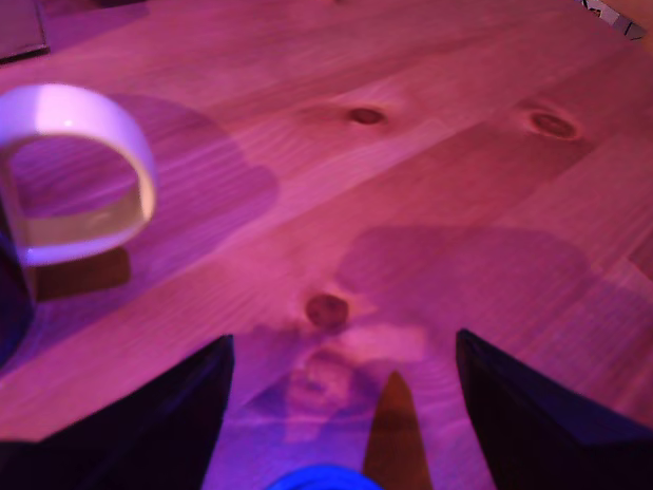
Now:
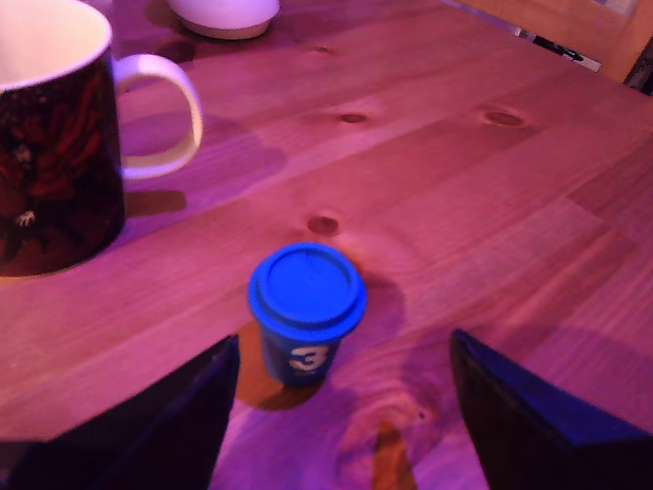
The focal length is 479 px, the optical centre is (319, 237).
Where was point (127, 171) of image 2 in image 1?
[31, 252]
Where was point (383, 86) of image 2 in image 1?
[405, 61]
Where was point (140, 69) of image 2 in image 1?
[40, 126]
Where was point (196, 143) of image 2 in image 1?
[145, 214]
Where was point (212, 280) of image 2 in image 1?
hidden
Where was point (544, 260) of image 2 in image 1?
[608, 367]
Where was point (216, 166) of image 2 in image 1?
[178, 199]
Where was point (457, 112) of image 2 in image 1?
[497, 111]
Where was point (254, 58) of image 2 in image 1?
[235, 2]
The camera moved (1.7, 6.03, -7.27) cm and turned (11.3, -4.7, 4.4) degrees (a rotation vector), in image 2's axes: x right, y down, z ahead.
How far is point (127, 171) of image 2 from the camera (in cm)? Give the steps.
Same point in image 1: (31, 252)
Lens distortion: small
Without the rotation = (31, 252) rotated by (-11.3, 4.7, -4.4) degrees = (80, 366)
Disparity in y = 366 - 171 = 195 px
Pixels from centre = 366 - 237 = 129 px
Depth = (focal length * move down - pixels from centre * move ahead) / disparity = (479 * 6.03 - 129 * (-7.27)) / 195 = (2888.37 - (-937.83)) / 195 = 3826.2 / 195 = 19.6 cm
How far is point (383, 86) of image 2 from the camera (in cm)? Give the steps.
Same point in image 1: (405, 61)
Lens distortion: small
Without the rotation = (405, 61) rotated by (-11.3, 4.7, -4.4) degrees = (431, 153)
Disparity in y = 153 - 86 = 67 px
Pixels from centre = 153 - 237 = -84 px
Depth = (focal length * move down - pixels from centre * move ahead) / disparity = (479 * 6.03 - (-84) * (-7.27)) / 67 = (2888.37 - 610.68) / 67 = 2277.69 / 67 = 34.0 cm
